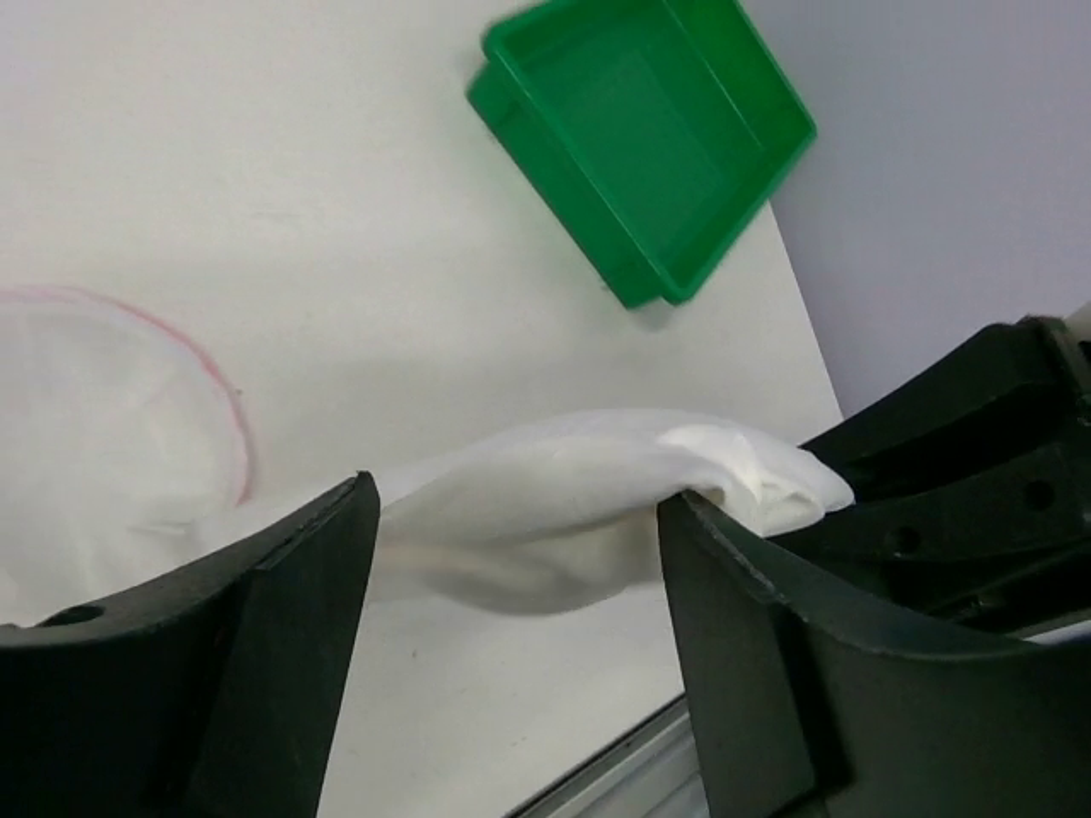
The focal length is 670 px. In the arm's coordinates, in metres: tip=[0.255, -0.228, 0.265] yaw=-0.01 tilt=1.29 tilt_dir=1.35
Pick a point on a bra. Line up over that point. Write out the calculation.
Bra: at (563, 495)
Going straight down, the gripper lands at: (516, 492)
Error right in the picture ≈ 0.006 m
Error up in the picture ≈ -0.001 m
Picture right, in the arm's axes = (cos(yaw), sin(yaw)) = (cos(-0.01), sin(-0.01)) = (1.000, -0.010)
Picture up, in the arm's axes = (-sin(yaw), cos(yaw)) = (0.010, 1.000)
Move = error right × picture right + error up × picture up = 0.006 × (1.000, -0.010) + (-0.001) × (0.010, 1.000) = (0.006, -0.001) m
New position = tip + move = (0.255, -0.228) + (0.006, -0.001) = (0.261, -0.229) m
Distance to move = √(0.006² + (-0.001)²) = 0.006 m
Lined up before moving (within 0.02 m)? 0.006 < 0.02, so yes
